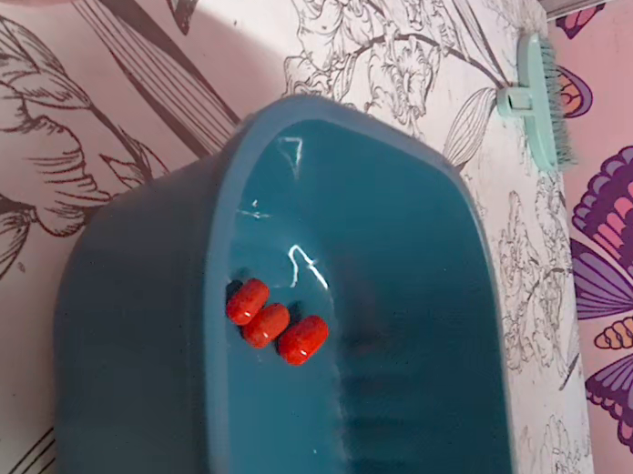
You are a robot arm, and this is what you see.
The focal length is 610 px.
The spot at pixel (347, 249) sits 0.23 meters from the camera.
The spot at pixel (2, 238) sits 0.14 meters from the camera.
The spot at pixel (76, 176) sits 0.16 meters from the camera.
